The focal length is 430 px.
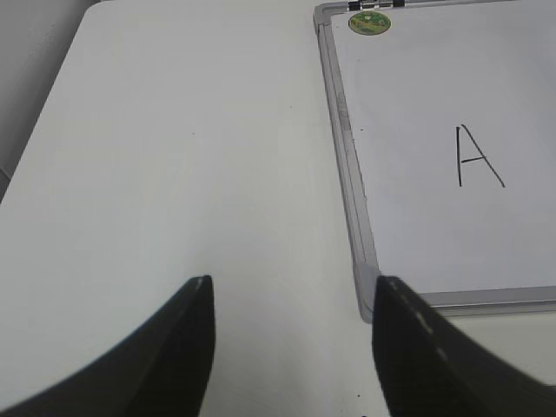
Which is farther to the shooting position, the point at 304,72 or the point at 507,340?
the point at 304,72

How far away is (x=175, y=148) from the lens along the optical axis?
0.455 meters

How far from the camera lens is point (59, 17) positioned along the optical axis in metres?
0.623

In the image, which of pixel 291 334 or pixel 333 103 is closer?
pixel 291 334

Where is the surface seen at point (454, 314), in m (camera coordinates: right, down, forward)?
(0.136, 0.093, 0.330)

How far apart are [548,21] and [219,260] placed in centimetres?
51.0

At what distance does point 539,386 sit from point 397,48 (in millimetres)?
516

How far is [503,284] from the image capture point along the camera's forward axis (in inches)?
13.34

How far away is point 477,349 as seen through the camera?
0.082 m

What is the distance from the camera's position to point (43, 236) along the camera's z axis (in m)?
0.398

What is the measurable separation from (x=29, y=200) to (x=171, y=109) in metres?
0.175

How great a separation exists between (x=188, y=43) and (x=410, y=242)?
39.2cm

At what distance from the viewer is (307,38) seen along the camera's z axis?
1.834ft

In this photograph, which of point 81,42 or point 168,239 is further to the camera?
point 81,42

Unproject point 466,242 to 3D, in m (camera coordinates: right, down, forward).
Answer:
(0.158, 0.041, 0.363)

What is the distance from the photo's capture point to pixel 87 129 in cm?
48.2

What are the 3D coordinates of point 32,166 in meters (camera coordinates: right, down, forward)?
(-0.257, -0.029, 0.452)

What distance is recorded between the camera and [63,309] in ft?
1.157

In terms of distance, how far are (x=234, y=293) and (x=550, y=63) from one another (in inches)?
17.31

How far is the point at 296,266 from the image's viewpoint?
36.3 centimetres

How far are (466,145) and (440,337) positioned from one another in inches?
15.09
